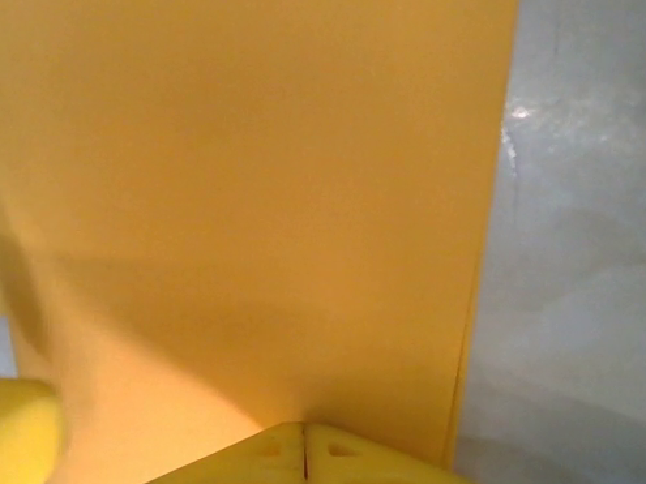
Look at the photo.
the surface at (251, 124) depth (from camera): 8.4cm
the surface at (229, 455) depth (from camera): 7.5cm
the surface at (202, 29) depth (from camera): 8.6cm
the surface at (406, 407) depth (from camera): 7.7cm
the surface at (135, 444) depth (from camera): 13.2cm
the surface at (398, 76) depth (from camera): 6.7cm
